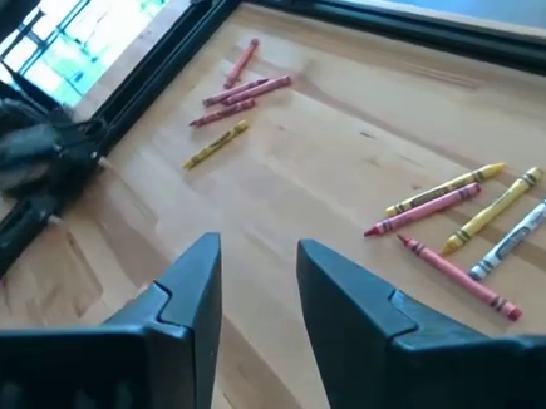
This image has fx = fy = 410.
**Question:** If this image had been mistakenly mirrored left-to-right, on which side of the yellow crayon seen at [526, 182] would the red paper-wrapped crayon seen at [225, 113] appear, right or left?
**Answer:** right

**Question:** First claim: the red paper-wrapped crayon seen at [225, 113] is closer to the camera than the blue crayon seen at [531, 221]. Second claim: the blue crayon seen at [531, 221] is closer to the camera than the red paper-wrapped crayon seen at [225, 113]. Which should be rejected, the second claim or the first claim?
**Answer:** the first claim

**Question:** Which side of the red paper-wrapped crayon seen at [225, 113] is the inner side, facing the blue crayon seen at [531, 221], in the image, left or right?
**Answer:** right

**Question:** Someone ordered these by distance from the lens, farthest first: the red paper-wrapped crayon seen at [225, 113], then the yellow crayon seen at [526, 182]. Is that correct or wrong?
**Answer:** correct

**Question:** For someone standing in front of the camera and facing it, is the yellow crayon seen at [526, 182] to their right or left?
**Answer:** left

